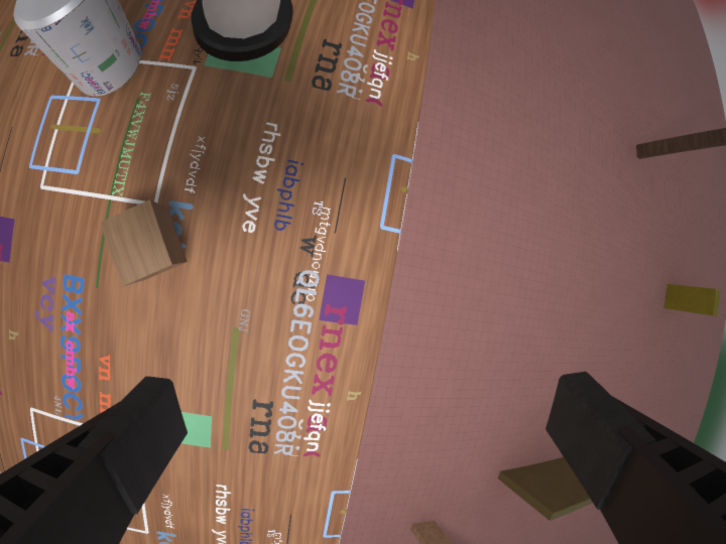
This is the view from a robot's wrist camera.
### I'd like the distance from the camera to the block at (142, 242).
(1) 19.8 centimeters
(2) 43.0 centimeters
(1)

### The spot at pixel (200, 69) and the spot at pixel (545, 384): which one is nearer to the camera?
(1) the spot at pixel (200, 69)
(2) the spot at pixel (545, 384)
(1)

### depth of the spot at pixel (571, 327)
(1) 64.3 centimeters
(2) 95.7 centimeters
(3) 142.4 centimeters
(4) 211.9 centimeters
(3)

